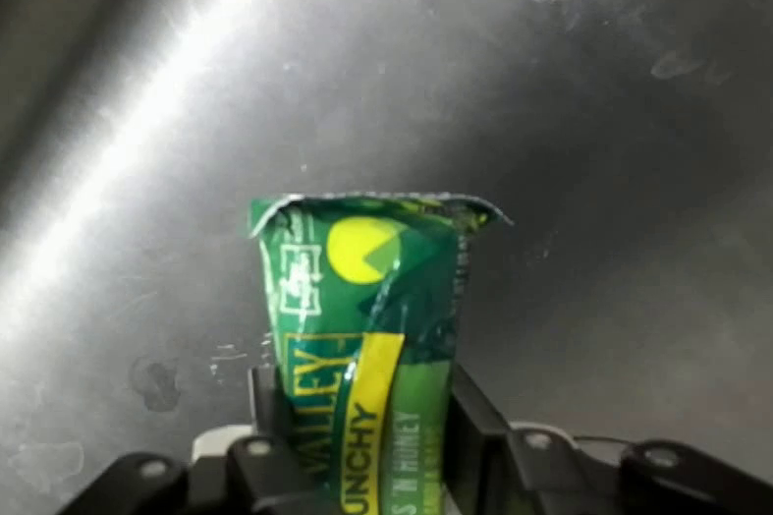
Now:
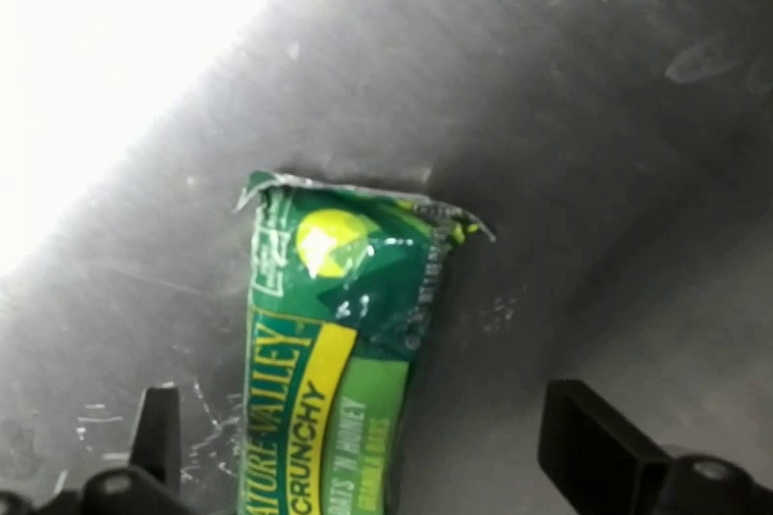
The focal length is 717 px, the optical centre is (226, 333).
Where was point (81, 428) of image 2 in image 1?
[213, 365]
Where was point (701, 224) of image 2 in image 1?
[682, 177]
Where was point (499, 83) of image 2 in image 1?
[532, 84]
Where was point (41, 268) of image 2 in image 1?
[184, 241]
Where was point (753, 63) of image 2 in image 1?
[712, 62]
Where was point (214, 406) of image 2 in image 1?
hidden
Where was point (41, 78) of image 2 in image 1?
[188, 98]
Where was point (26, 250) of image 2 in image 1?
[172, 228]
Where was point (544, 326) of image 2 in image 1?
[571, 260]
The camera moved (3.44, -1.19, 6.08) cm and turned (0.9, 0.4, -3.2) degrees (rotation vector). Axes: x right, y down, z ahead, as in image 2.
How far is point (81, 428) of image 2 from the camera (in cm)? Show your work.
Same point in image 1: (213, 365)
Lens distortion: small
With the camera's turn undone = (213, 365) rotated by (-0.9, -0.4, 3.2) degrees = (206, 375)
Parallax in x = 206 - 81 = 125 px
Pixels from centre = 206 - 226 = -20 px
Depth = (focal length · move right - pixels from centre · move ahead) / parallax = (717 · 3.44 - (-20) · 6.08) / 125 = (2466.48 - (-121.6)) / 125 = 2588.08 / 125 = 20.7 cm
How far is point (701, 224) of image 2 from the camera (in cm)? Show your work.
Same point in image 1: (682, 177)
Lens distortion: small
With the camera's turn undone = (682, 177) rotated by (-0.9, -0.4, 3.2) degrees = (681, 215)
Parallax in x = 681 - 701 = -20 px
Pixels from centre = 681 - 226 = 455 px
Depth = (focal length · move right - pixels from centre · move ahead) / parallax = (717 · 3.44 - 455 · 6.08) / (-20) = (2466.48 - 2766.4) / (-20) = -299.92 / (-20) = 15.0 cm
